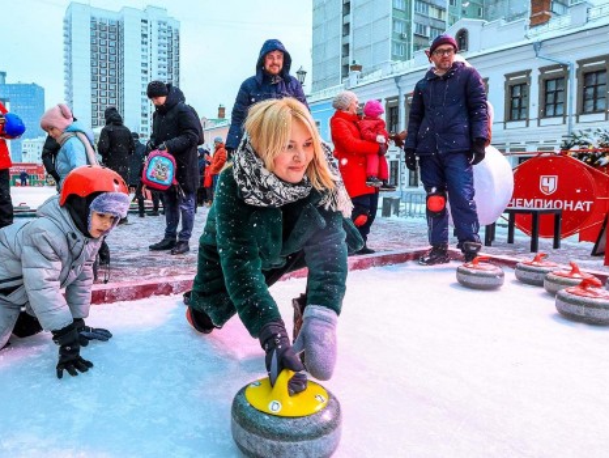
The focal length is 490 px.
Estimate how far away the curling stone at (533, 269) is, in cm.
318.2
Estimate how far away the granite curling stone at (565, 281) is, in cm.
282.0
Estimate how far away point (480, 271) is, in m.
3.061
